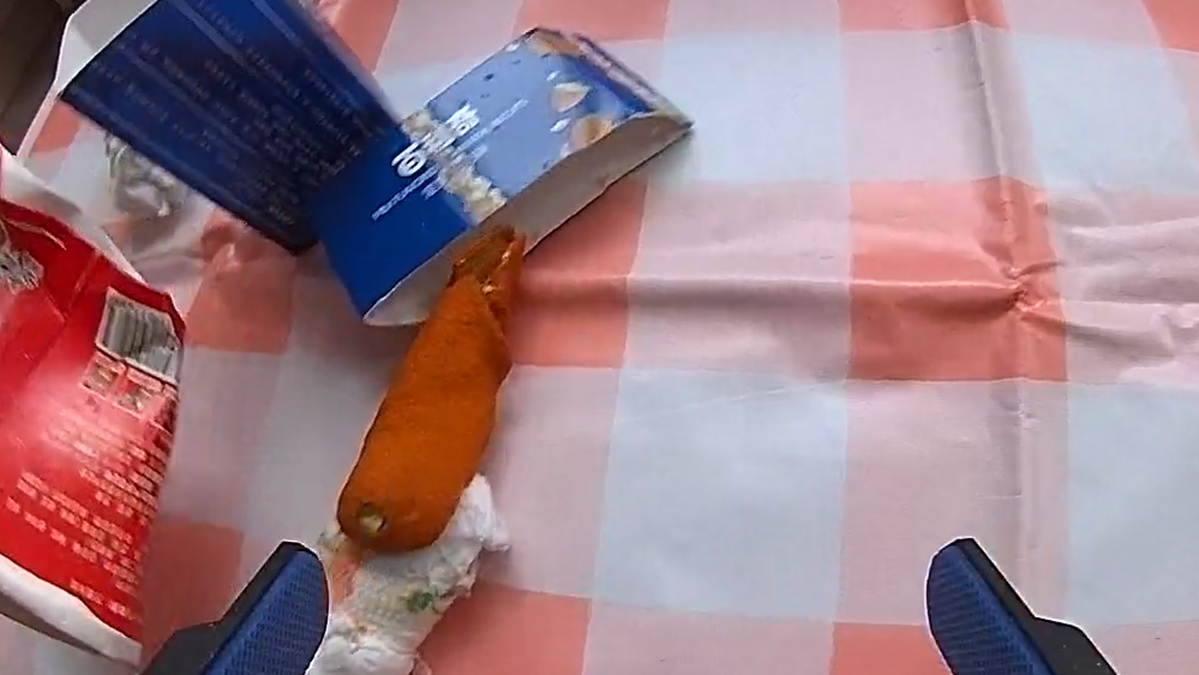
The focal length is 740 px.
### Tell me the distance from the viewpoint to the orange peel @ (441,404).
16.9 cm

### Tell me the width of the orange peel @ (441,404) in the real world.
2.7 cm

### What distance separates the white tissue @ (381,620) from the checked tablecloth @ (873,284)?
14.1 cm

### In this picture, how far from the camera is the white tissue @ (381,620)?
15.5 cm

